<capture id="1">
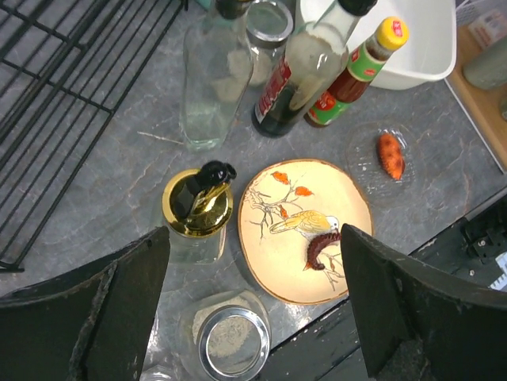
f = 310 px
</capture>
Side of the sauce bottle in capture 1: right.
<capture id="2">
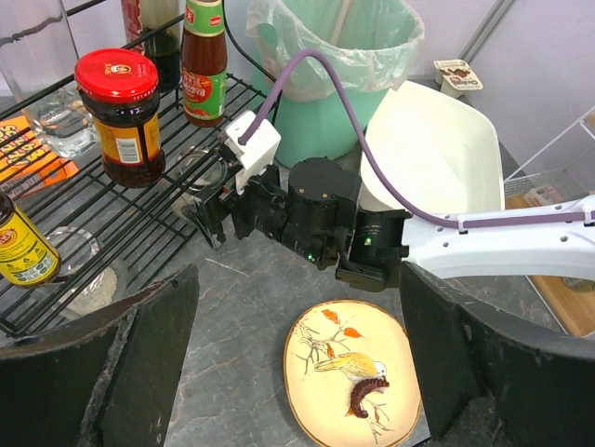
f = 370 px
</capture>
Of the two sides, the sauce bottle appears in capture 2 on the left.
